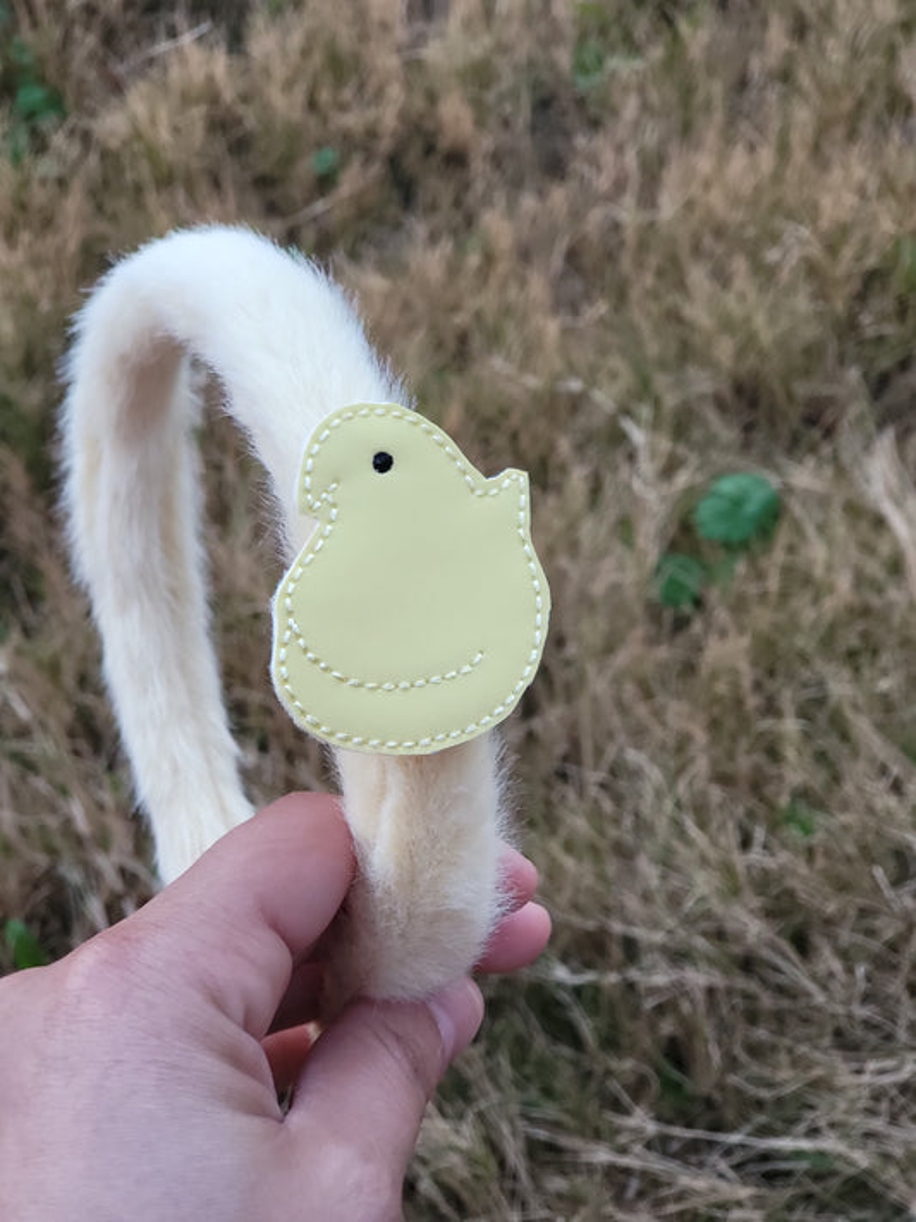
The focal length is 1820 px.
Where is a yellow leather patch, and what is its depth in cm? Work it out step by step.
Location: (406, 590)
Opposite edges: (403, 408), (409, 751)
Size in the image = sqrt((409 - 403)^2 + (751 - 408)^2) = 343 px
Physical size ≈ 5.8 cm
Depth = focal length * physical size / size in the image = 1820 * 5.8 / 343 = 30.8 cm
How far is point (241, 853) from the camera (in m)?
0.358
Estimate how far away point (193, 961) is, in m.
0.341
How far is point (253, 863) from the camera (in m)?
0.356
